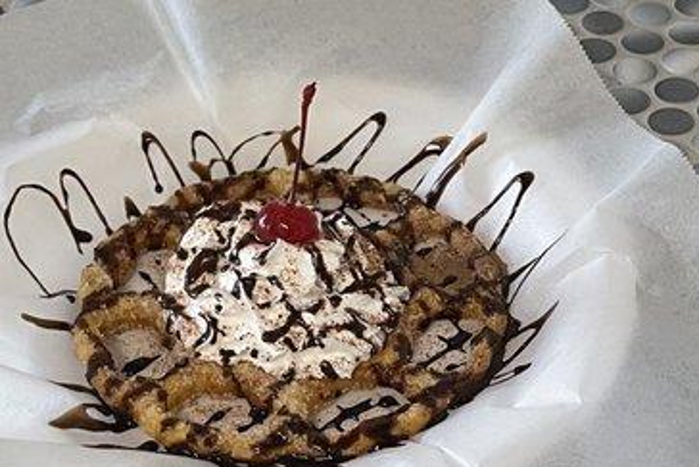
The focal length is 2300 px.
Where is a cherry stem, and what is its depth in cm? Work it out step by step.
Position in the image: (302, 137)
Opposite edges: (292, 202), (310, 83)
Size in pixels = √((310 − 292)² + (202 − 83)²) = 120 px
Actual size ≈ 3.9 cm
Depth = focal length × actual size / size in pixels = 2300 × 3.9 / 120 = 74.8 cm
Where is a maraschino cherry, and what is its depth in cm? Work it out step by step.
Position in the image: (290, 210)
Opposite edges: (285, 241), (312, 83)
Size in pixels = √((312 − 285)² + (241 − 83)²) = 160 px
Actual size ≈ 5.1 cm
Depth = focal length × actual size / size in pixels = 2300 × 5.1 / 160 = 73.3 cm
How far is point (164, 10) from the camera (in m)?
0.83
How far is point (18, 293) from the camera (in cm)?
75.6
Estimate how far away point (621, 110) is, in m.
0.80
